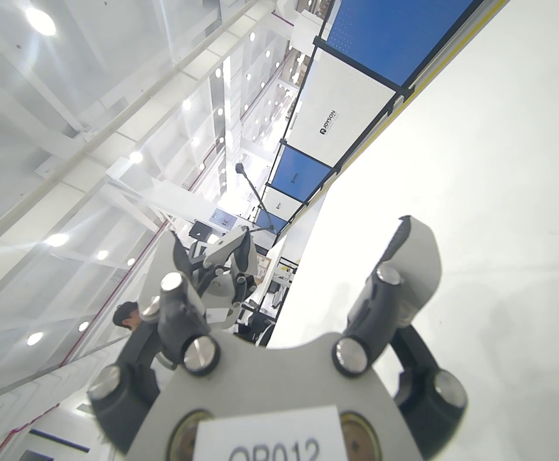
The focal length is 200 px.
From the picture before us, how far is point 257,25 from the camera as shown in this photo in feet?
14.473

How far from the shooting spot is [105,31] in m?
2.763

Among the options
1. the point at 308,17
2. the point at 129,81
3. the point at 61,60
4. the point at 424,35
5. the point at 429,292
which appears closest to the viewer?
the point at 429,292

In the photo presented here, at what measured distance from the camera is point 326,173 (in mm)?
2761

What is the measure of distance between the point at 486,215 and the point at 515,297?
0.072m

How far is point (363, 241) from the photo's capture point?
34.0 centimetres

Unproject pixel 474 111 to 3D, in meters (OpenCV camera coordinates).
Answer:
(0.228, -0.129, 0.239)

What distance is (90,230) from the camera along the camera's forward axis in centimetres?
361.0

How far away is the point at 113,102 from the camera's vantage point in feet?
10.636

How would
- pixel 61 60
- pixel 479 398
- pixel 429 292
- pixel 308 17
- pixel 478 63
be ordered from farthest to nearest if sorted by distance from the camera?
1. pixel 308 17
2. pixel 61 60
3. pixel 478 63
4. pixel 479 398
5. pixel 429 292

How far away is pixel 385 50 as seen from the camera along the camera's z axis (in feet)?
5.442

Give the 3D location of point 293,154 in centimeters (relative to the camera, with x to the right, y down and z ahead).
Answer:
(6.2, -85.7, 265.7)

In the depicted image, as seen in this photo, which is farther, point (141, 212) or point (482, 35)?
point (141, 212)

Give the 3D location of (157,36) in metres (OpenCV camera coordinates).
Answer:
(-2.290, -3.158, 3.381)

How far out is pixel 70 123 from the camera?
286.0cm

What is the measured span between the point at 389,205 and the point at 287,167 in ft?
8.664

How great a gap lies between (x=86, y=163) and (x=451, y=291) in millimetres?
4363

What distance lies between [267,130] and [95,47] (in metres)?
3.676

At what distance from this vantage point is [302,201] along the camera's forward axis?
3337mm

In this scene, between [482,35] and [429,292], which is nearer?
[429,292]

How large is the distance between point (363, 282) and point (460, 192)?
0.535 feet

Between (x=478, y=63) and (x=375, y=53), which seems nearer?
(x=478, y=63)

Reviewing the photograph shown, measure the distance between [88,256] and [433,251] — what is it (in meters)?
5.477
